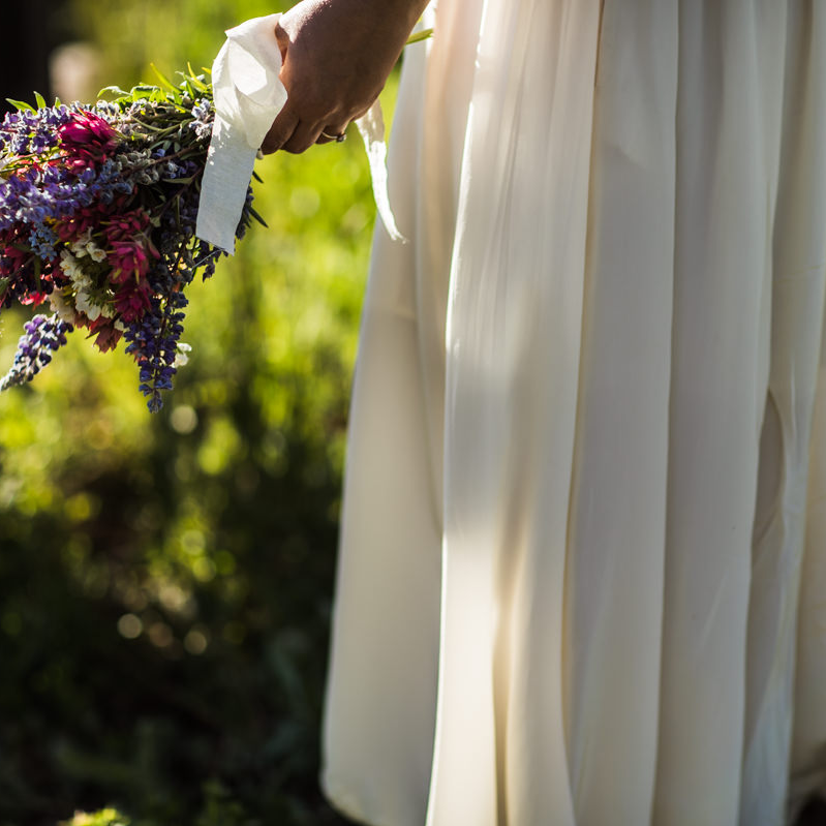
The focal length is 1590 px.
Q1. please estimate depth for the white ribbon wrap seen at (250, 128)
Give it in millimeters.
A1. Roughly 1264 millimeters.

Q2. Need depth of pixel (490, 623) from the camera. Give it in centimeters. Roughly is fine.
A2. Close to 142 centimeters.

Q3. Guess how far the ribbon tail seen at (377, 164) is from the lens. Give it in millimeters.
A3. Estimated at 1361 millimeters.

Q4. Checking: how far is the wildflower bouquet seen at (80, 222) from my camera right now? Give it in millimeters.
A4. It's roughly 1239 millimeters from the lens.

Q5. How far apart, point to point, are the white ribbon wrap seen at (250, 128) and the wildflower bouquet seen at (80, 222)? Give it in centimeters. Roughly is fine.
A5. ~15 centimeters

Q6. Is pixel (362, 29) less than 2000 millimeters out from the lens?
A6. Yes

